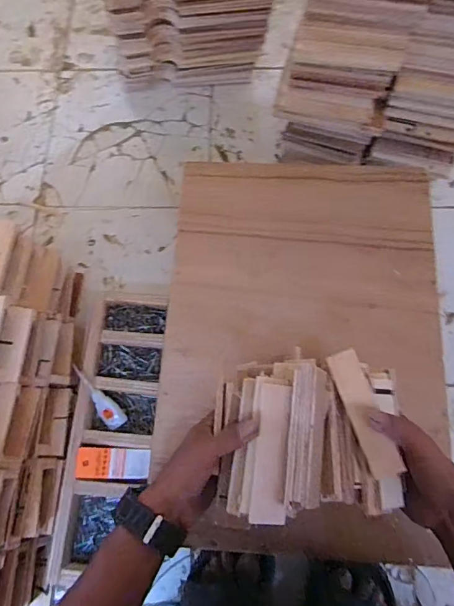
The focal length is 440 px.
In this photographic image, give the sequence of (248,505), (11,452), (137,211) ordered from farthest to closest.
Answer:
(137,211) → (11,452) → (248,505)

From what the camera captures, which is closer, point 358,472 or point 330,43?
point 358,472

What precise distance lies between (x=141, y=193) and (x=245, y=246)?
27.7 centimetres

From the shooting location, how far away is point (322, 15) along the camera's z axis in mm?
499

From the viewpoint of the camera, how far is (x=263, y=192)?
2.082 ft

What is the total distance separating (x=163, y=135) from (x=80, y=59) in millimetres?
251

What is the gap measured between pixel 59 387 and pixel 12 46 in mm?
712

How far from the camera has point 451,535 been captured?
38.8 cm

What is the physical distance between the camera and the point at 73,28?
88.2 centimetres

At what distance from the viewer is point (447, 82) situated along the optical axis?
1.811 feet

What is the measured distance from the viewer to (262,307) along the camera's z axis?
578 mm

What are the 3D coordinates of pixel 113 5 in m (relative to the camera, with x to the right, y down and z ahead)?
(-0.163, -0.427, 0.624)

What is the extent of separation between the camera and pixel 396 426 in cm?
39.3

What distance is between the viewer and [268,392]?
40.6 cm

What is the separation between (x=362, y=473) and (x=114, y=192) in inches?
24.20

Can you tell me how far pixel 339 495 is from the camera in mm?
390

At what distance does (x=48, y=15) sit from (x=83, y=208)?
45.7 cm

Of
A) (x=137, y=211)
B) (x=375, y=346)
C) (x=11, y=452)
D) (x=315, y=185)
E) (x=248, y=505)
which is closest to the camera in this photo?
(x=248, y=505)

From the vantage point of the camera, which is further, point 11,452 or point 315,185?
point 315,185

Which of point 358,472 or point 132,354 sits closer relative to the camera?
point 358,472

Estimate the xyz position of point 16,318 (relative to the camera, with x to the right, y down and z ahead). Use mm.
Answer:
(-249, 18, 516)

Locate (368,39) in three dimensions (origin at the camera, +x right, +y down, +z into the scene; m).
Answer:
(0.164, -0.306, 0.507)

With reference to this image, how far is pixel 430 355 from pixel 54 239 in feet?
2.00
